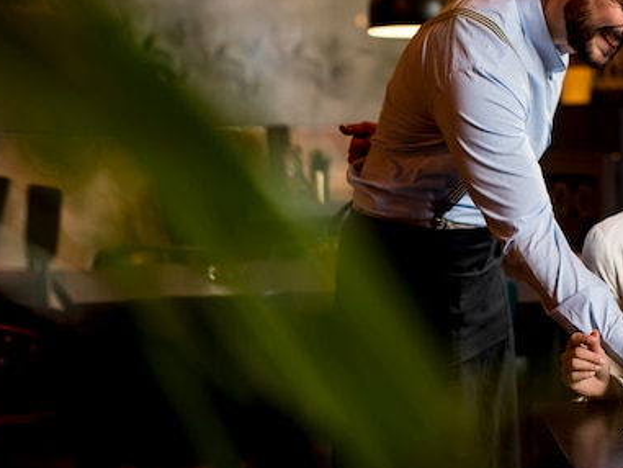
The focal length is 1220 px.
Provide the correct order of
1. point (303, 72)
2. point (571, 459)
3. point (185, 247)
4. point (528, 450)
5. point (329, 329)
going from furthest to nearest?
point (303, 72) > point (528, 450) > point (571, 459) > point (329, 329) > point (185, 247)

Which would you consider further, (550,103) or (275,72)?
(550,103)

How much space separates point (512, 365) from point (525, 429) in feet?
6.49

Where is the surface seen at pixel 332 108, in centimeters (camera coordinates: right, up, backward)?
(11, 66, -642)

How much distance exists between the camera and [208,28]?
288 mm

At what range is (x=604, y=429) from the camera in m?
1.61

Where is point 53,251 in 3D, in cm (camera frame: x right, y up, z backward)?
(-6, 0, -29)

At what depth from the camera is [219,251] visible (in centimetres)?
20

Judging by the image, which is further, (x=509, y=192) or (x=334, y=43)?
(x=334, y=43)

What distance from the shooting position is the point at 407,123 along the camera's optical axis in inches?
78.2

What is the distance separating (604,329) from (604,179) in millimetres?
3736

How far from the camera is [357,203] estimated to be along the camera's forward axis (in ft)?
7.18

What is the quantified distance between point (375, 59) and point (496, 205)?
4.76m

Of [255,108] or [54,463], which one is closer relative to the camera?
[255,108]

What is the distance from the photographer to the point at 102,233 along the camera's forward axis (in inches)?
7.9

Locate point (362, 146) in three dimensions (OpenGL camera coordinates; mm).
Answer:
(91, 157, -2189)

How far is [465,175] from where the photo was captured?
179 centimetres

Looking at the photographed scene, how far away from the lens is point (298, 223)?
0.22m

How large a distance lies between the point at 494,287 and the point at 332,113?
4.27m

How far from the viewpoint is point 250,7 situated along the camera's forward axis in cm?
593

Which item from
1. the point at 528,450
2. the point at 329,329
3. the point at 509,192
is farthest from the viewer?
the point at 528,450

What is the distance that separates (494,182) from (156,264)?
1564mm

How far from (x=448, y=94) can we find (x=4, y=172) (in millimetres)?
1538
